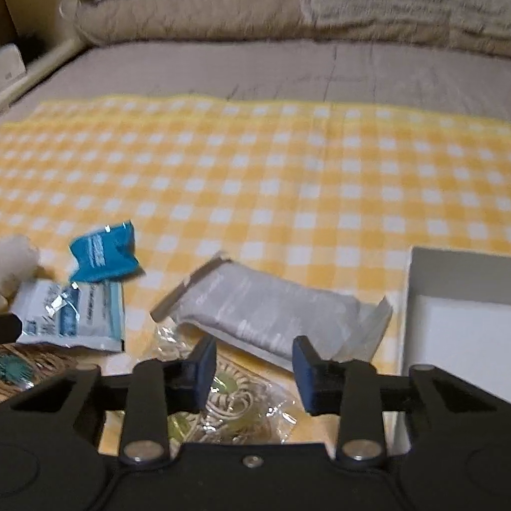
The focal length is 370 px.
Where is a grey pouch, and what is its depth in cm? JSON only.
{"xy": [254, 311], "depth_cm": 24.2}
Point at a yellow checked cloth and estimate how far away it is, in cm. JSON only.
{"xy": [321, 196], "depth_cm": 33.8}
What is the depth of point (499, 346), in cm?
21.3
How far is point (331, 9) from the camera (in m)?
0.572
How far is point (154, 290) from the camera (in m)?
0.292
